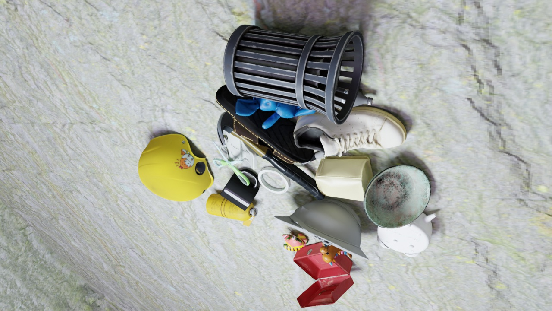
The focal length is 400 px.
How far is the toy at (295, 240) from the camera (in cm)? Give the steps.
Endpoints: (285, 240), (308, 241)
Actual span ≈ 7.3 cm
Span in pixels = √((308 - 285)² + (241 - 240)²) = 23 px
Distance from the camera = focal length · actual span / span in pixels = 400 · 7.3 / 23 = 127.0 cm
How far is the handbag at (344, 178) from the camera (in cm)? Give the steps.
Endpoints: (315, 177), (372, 177)
Actual span ≈ 13.8 cm
Span in pixels = 372 - 315 = 57 px
Distance from the camera = focal length · actual span / span in pixels = 400 · 13.8 / 57 = 96.8 cm
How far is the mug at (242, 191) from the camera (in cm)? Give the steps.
Endpoints: (253, 170), (231, 202)
Actual span ≈ 11.0 cm
Span in pixels = √((253 - 231)² + (202 - 170)²) = 39 px
Distance from the camera = focal length · actual span / span in pixels = 400 · 11.0 / 39 = 112.8 cm
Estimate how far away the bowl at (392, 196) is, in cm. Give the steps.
Endpoints: (364, 196), (430, 196)
Actual span ≈ 14.8 cm
Span in pixels = 430 - 364 = 66 px
Distance from the camera = focal length · actual span / span in pixels = 400 · 14.8 / 66 = 89.7 cm
